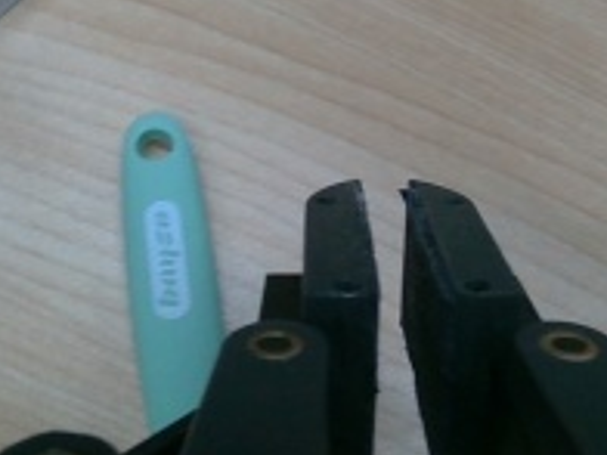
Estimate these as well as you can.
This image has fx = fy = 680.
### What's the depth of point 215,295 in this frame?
13.7 cm.

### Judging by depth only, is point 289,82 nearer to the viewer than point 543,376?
No.

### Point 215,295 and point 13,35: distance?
8.1 cm.

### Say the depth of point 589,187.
15.5 cm.

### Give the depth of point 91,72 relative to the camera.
15.8 cm.

